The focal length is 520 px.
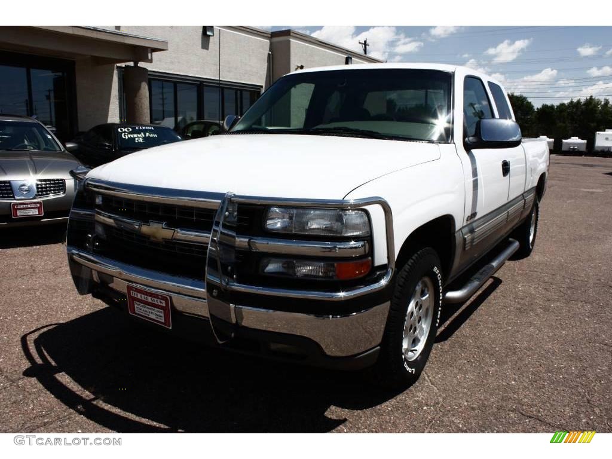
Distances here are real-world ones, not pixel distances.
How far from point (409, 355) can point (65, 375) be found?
6.38 ft

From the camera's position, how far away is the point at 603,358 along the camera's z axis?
3.29 meters

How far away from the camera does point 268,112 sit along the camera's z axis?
3914mm

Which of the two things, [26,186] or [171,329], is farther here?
[26,186]

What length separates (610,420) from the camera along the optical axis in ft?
8.45

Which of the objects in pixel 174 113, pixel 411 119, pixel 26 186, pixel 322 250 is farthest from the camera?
pixel 174 113

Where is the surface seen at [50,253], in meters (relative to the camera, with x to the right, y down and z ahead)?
(-2.81, 0.27, 5.67)

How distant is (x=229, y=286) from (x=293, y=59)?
725 inches

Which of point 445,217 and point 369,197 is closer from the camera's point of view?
point 369,197

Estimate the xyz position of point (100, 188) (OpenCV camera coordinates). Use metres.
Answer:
(-1.10, -0.22, 2.74)

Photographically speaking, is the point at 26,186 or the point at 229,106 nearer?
the point at 26,186

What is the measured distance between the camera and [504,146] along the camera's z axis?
3.28 m

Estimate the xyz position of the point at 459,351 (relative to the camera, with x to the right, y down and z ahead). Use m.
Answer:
(1.00, 0.80, 3.36)

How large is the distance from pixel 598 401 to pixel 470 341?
2.95 feet

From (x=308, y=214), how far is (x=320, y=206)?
0.23ft

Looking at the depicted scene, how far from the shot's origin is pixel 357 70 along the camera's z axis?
149 inches

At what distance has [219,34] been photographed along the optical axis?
55.4 feet

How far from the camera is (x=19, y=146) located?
6.96 metres

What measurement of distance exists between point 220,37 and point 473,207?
15651 mm

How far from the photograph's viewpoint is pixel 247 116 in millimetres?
3986

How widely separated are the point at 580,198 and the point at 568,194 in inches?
26.7

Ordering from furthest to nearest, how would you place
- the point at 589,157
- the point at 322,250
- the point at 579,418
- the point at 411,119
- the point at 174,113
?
the point at 589,157
the point at 174,113
the point at 411,119
the point at 579,418
the point at 322,250

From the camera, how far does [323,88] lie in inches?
150
